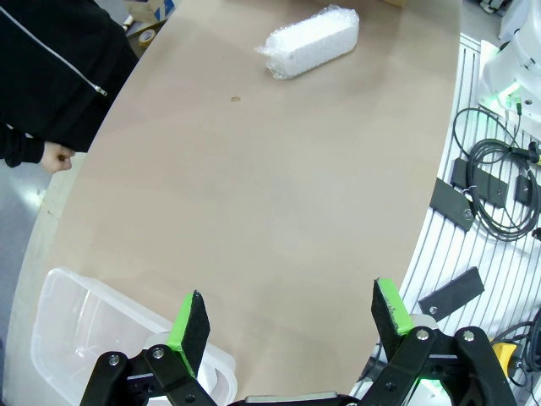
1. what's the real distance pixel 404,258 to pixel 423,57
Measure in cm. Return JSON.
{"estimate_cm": 37.5}
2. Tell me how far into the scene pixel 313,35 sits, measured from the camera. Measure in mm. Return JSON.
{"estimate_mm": 420}
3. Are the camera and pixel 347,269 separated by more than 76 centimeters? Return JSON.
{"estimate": false}
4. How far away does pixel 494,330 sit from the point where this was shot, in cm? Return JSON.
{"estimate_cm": 50.8}
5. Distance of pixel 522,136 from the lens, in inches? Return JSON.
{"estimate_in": 22.3}
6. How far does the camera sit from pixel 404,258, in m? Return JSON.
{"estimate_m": 0.428}
